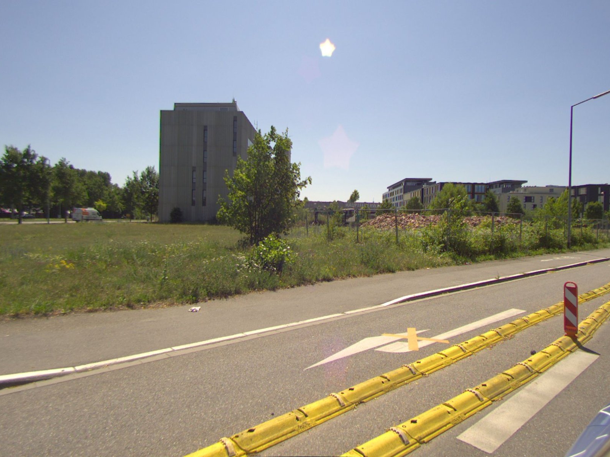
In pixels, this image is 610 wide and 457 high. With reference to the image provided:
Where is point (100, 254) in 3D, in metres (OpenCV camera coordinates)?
(-5.57, 0.68, 10.35)

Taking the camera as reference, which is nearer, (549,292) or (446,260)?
(549,292)

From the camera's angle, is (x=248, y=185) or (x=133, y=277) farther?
(x=248, y=185)

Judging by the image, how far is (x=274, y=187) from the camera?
16438 mm

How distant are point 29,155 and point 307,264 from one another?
186ft

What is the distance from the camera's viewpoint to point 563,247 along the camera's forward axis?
21240 mm

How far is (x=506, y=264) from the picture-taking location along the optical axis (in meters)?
13.7

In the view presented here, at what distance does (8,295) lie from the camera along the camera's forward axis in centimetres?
570

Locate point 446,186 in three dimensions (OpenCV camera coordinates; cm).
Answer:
(2671, -760, 7113)

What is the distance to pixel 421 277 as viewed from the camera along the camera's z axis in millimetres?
10043

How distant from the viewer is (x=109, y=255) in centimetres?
1033

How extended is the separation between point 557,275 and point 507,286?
3462 mm

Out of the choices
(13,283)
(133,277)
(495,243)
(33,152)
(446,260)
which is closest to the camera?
(13,283)

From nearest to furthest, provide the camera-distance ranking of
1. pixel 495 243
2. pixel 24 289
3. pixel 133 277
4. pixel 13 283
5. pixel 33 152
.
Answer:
pixel 24 289, pixel 13 283, pixel 133 277, pixel 495 243, pixel 33 152

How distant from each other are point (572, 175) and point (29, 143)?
6143cm

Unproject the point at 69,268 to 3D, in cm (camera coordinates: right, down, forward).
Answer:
(-549, 90, 889)

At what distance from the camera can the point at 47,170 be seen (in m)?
53.5

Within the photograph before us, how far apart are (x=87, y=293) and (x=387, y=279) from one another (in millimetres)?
6555

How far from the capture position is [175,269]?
27.6 ft

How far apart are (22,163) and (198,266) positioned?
5527 cm

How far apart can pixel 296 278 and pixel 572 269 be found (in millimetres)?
10800

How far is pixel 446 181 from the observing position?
238 ft

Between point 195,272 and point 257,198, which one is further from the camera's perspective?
point 257,198
